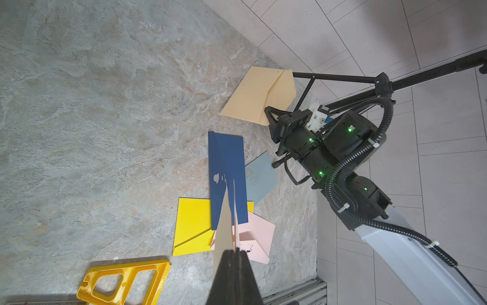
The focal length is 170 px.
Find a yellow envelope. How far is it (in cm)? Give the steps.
Pixel: (193, 234)
Endpoints: (176, 225), (211, 230)
Size in the image = √((211 - 176)² + (230 - 225)²) = 35 px
Real size ≈ 8.2 cm
Depth = focal length × real size / size in the image = 170 × 8.2 / 35 = 39.8 cm
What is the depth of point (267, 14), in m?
0.47
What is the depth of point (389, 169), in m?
0.61
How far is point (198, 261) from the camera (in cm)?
37.6
